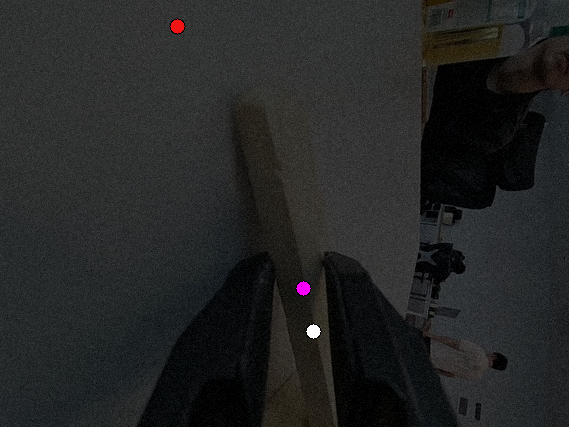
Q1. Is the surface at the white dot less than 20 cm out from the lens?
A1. yes

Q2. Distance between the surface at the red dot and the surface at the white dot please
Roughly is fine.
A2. approximately 9 cm

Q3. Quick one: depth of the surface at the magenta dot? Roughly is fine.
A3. approximately 9 cm

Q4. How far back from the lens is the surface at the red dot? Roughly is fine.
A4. approximately 6 cm

